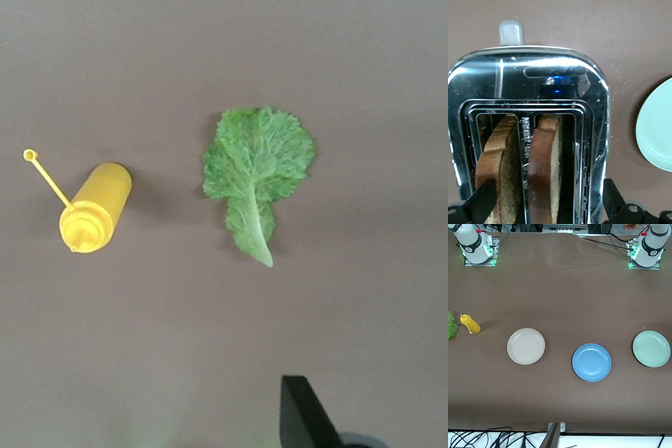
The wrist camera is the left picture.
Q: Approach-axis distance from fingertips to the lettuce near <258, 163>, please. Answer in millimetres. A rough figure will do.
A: 365mm
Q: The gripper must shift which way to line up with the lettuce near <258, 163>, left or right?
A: right
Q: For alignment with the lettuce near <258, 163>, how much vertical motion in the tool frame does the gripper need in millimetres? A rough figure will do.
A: up by 65mm
